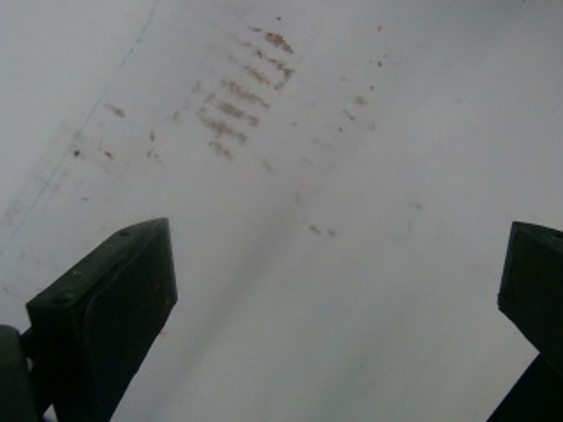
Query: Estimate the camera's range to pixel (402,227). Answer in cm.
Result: 23.0 cm
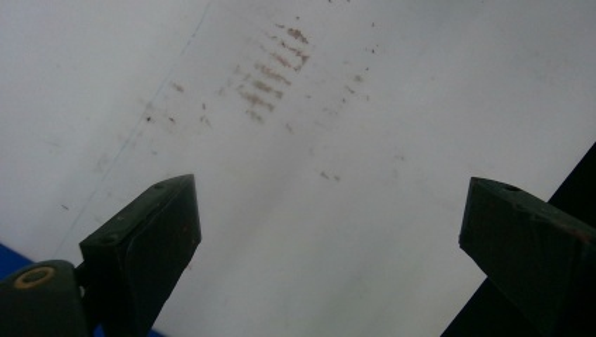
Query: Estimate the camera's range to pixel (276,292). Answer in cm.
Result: 25.0 cm
